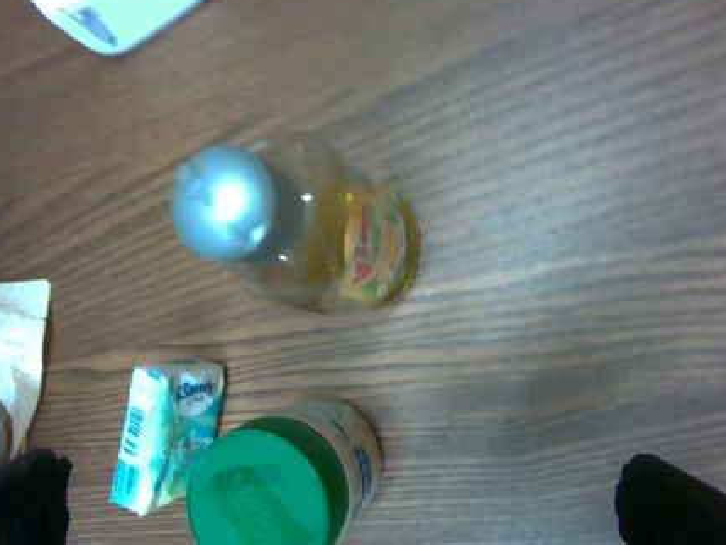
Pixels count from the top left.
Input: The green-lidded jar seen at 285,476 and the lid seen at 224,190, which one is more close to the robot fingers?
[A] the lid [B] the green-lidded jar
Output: A
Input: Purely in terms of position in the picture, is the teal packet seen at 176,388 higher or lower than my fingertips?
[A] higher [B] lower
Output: A
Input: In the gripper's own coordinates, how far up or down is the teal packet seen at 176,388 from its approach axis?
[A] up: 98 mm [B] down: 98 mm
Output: B
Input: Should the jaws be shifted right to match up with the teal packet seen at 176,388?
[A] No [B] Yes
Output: A
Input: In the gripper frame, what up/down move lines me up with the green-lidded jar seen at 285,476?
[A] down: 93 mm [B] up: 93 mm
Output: A
